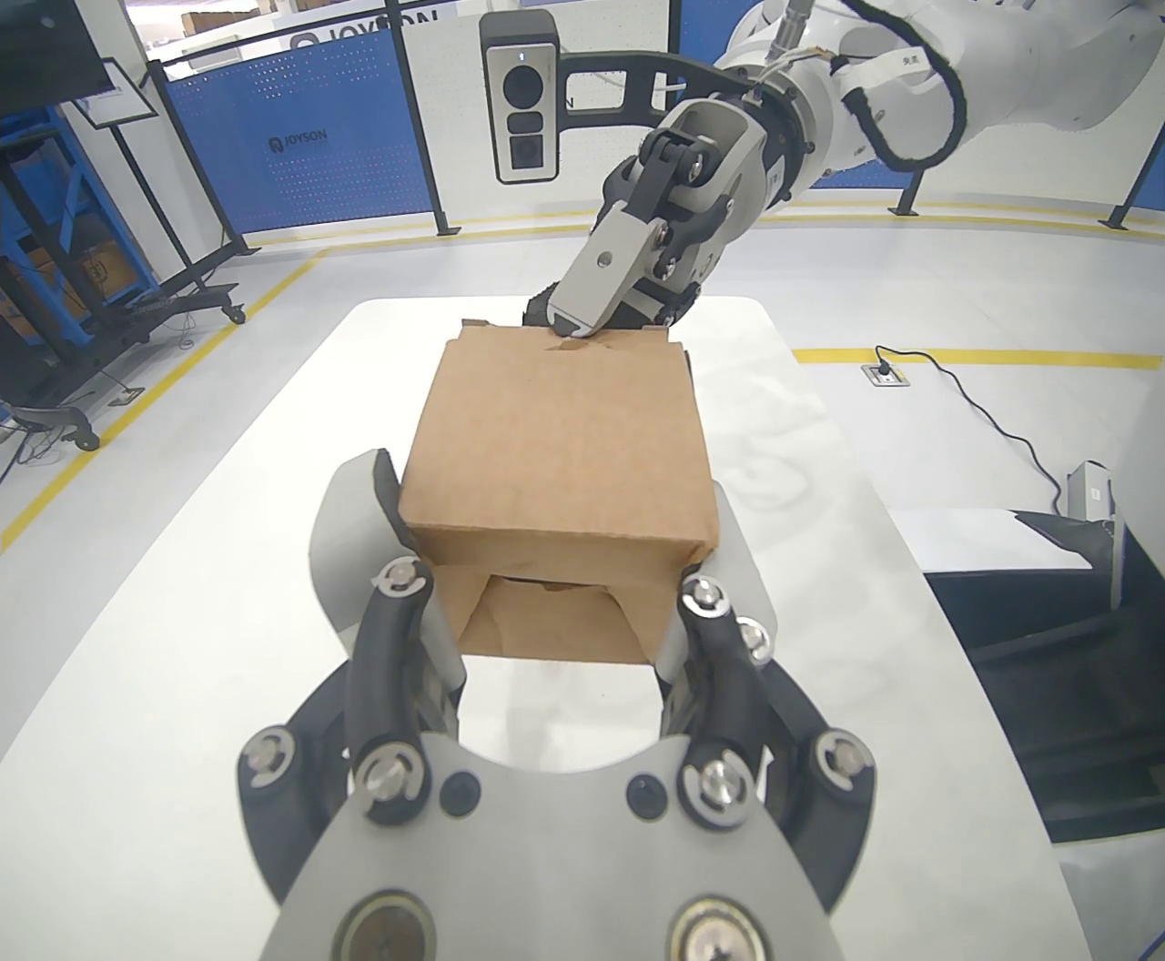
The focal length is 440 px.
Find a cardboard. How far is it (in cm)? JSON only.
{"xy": [560, 499], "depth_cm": 10.3}
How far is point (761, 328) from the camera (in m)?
0.55
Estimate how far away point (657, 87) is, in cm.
21.7
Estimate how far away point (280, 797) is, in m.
0.06
